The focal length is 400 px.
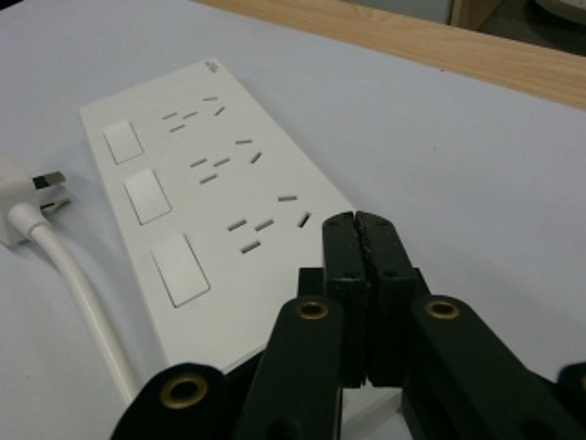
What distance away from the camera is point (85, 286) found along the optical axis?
0.16 meters

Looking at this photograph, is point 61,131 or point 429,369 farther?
point 61,131

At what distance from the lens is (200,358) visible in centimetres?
12.2

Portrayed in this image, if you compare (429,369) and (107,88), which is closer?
(429,369)

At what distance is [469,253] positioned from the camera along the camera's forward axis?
0.537 feet

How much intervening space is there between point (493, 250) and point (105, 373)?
0.16 meters

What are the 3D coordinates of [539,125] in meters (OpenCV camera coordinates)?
(0.133, -0.051, 0.204)

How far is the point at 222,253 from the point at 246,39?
0.22m

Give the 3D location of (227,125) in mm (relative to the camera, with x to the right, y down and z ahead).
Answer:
(-32, -47, 200)

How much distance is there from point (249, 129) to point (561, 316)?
155 millimetres

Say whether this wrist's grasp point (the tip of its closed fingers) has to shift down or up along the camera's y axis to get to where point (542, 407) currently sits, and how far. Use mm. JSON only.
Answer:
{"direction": "down", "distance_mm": 17}

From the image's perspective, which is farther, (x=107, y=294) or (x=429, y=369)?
(x=107, y=294)

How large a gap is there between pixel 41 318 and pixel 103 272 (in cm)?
2.9

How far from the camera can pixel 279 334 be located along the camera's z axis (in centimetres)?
6.4

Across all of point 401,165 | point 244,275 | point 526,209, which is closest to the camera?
point 244,275

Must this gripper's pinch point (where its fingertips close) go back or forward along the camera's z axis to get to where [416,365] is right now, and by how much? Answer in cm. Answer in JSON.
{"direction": "back", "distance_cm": 4.3}

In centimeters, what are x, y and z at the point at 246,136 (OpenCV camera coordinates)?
(-2.2, -4.0, 19.2)

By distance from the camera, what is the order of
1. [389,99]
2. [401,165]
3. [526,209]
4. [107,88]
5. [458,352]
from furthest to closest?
1. [107,88]
2. [389,99]
3. [401,165]
4. [526,209]
5. [458,352]

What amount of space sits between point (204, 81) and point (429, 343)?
0.680 ft

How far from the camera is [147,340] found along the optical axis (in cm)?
16.1

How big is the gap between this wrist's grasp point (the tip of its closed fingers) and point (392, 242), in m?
0.03

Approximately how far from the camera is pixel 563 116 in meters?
0.21

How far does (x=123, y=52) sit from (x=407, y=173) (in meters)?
0.25

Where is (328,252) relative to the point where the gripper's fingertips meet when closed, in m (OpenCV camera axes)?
(-0.009, 0.000, -0.026)

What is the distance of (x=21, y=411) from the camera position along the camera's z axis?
0.493ft

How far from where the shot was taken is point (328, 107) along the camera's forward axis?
24.0 centimetres

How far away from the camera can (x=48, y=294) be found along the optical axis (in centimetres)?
18.2
